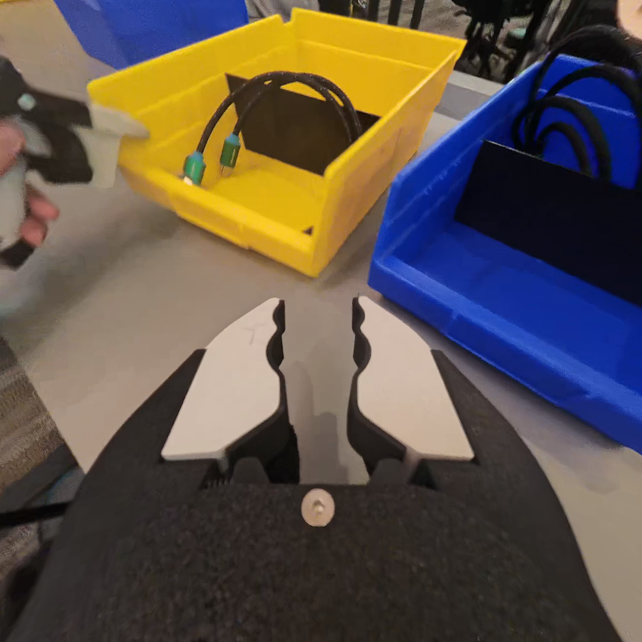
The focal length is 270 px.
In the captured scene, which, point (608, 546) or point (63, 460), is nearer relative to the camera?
point (608, 546)

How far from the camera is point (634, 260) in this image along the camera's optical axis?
0.209m

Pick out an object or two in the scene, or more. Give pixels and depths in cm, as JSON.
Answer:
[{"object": "dark divider", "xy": [295, 132], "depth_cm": 29.1}, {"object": "blue bin", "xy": [504, 278], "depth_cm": 24.4}]

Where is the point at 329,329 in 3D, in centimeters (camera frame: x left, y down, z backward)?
(-0.7, 0.7, -21.5)

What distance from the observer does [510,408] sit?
18.5 centimetres

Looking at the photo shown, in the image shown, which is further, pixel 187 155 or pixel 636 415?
pixel 187 155

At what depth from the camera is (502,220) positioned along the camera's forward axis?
25.2 centimetres

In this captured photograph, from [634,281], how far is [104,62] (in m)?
0.880

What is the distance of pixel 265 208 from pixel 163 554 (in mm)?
292

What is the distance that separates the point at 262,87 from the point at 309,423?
0.324 meters

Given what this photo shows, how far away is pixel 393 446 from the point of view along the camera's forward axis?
65 mm

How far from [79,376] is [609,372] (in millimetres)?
383

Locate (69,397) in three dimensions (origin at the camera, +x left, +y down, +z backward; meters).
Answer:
(0.172, 0.052, -0.184)

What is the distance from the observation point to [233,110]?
0.301 metres

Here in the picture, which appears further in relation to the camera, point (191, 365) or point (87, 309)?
point (87, 309)

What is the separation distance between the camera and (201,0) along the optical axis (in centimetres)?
49.7

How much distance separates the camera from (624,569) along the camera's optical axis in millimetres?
142

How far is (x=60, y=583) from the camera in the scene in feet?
0.142
